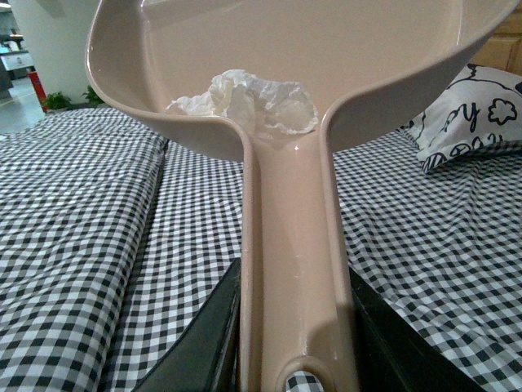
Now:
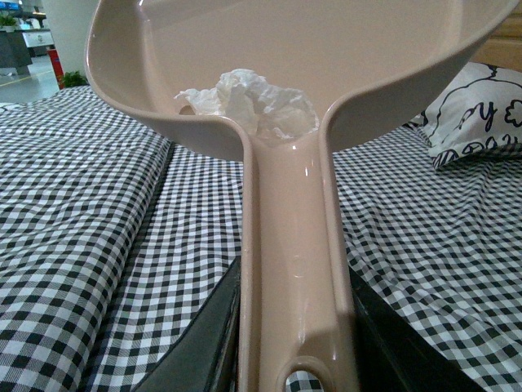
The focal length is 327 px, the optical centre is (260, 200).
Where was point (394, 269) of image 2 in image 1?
[393, 285]
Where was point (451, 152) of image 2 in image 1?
[439, 155]
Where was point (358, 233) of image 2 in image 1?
[354, 249]
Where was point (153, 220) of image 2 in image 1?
[147, 252]
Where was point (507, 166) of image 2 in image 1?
[495, 163]
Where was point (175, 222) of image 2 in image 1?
[170, 252]
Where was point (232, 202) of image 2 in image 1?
[225, 225]
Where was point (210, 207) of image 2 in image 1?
[204, 232]
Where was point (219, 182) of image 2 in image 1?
[211, 204]
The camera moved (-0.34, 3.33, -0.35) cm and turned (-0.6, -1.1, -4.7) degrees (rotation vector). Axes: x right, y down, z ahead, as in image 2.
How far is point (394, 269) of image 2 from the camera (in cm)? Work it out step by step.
In image 1: (393, 285)
Lens distortion: small
Corrected for the turn = (393, 285) rotated by (0.6, 1.1, 4.7) degrees = (393, 293)
Shift in y = 293 - 269 = 24 px
Pixels from centre = 293 - 200 = 93 px
Depth = (focal length · move down - pixels from centre · move ahead) / shift = (327 · 3.33 - 93 · (-0.35)) / 24 = (1088.91 - (-32.55)) / 24 = 1121.46 / 24 = 46.7 cm
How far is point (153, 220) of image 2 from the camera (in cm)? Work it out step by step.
In image 1: (147, 252)
Lens distortion: small
Corrected for the turn = (147, 252) rotated by (0.6, 1.1, 4.7) degrees = (150, 239)
Shift in y = 239 - 220 = 19 px
Pixels from centre = 239 - 200 = 39 px
Depth = (focal length · move down - pixels from centre · move ahead) / shift = (327 · 3.33 - 39 · (-0.35)) / 19 = (1088.91 - (-13.65)) / 19 = 1102.56 / 19 = 58.0 cm
